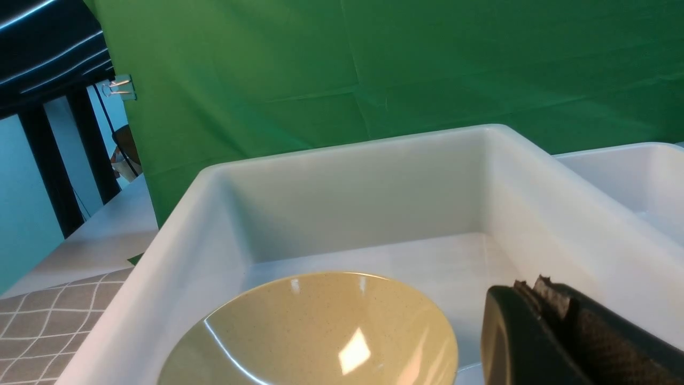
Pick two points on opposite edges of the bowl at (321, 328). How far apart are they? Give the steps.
Physical size ≈ 21.6 cm
Edge pixels: (191, 328), (451, 328)
Size in the image = 451 − 191 = 260 px
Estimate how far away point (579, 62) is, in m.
0.637
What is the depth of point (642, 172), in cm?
65.9
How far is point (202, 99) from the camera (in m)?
0.675
